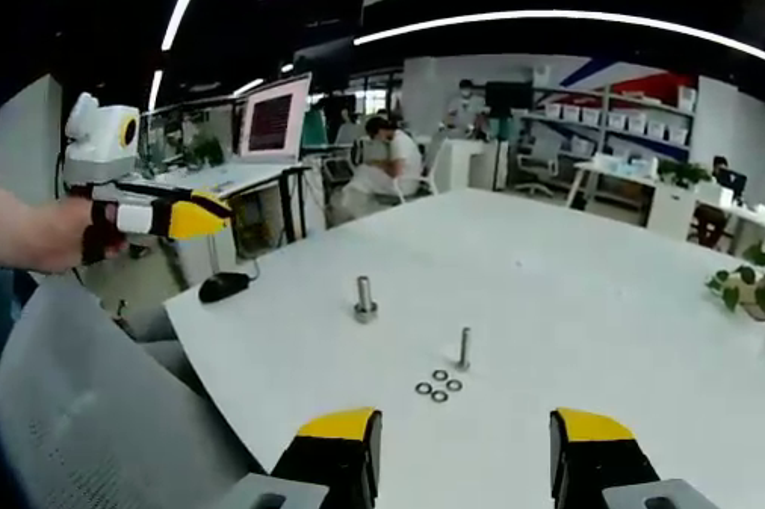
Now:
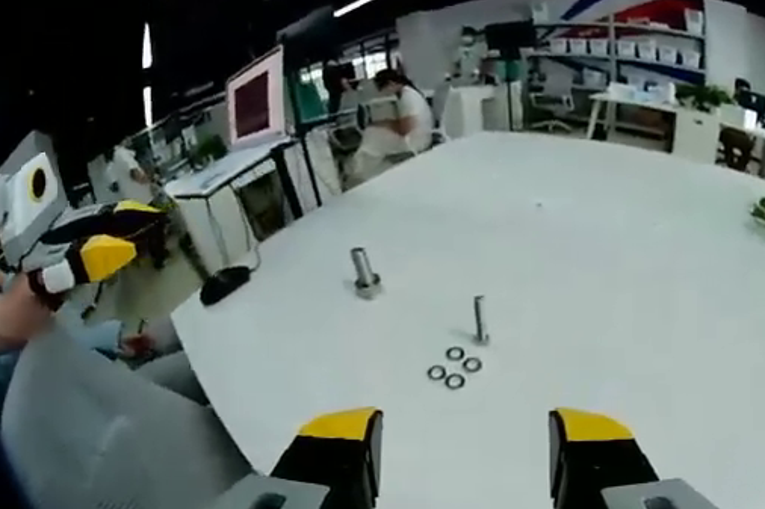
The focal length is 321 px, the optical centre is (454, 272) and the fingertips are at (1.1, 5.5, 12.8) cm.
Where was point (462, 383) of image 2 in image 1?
[446, 399]
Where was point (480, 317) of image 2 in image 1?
[465, 346]
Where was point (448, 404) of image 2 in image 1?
[435, 415]
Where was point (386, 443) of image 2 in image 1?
[383, 444]
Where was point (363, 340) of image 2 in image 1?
[359, 356]
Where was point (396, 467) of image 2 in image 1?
[392, 469]
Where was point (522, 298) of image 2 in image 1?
[500, 336]
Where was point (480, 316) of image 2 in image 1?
[465, 345]
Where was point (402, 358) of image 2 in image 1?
[391, 375]
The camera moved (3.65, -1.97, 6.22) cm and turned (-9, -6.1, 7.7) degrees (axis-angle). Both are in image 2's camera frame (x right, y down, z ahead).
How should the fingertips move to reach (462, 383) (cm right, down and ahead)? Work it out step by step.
Match in image 1: (446, 399)
Lens distortion: too large to triangulate
Estimated depth ≈ 28.0 cm
Right of the camera ≈ 0.8 cm
Down from the camera ≈ 10.1 cm
Offset = (right, down, depth) − fingertips = (0.8, 10.1, 28.0) − (1.1, 5.5, 12.8) = (-0.3, 4.6, 15.2) cm
If I closed now, would that point be between the fingertips? no
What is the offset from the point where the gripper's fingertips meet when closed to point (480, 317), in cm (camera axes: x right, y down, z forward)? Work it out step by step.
Match in image 1: (465, 346)
Lens distortion: small
With the camera's turn undone = (465, 346) rotated by (9, 6.1, -7.7) degrees = (505, 291)
Shift in y = 291 − 317 = -26 px
Pixels from centre = 291 − 272 = 19 px
Depth = (focal length × move down − pixels from centre × move ahead) / shift = (321 × (-1.97) − 19 × 6.22) / (-26) = (-632.37 − 118.18) / (-26) = -750.55 / (-26) = 28.9 cm
Right of the camera = (x − centre x) × depth / focal length = (480 − 454) × 28.9 / 321 = 2.3 cm
Down from the camera = (y − centre y) × depth / focal length = (317 − 272) × 28.9 / 321 = 4.1 cm
Offset = (right, down, depth) − fingertips = (2.3, 4.1, 28.9) − (1.1, 5.5, 12.8) = (1.2, -1.4, 16.1) cm
If I closed now, would that point be between the fingertips? no
